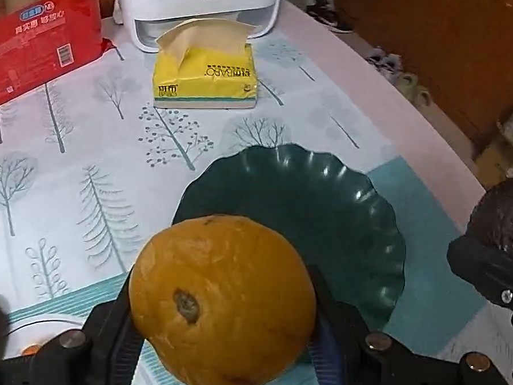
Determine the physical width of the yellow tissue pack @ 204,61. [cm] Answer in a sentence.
In reality, the yellow tissue pack @ 204,61 is 12.9cm wide.

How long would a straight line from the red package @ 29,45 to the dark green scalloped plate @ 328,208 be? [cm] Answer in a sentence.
Taking depth into account, the red package @ 29,45 and the dark green scalloped plate @ 328,208 are 44.8cm apart.

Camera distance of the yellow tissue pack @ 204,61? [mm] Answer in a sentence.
The yellow tissue pack @ 204,61 sits 428mm from the camera.

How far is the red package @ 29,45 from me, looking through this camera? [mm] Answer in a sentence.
The red package @ 29,45 sits 415mm from the camera.

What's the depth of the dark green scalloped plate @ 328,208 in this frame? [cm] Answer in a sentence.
Relative to the camera, the dark green scalloped plate @ 328,208 sits at a depth of 37.5cm.

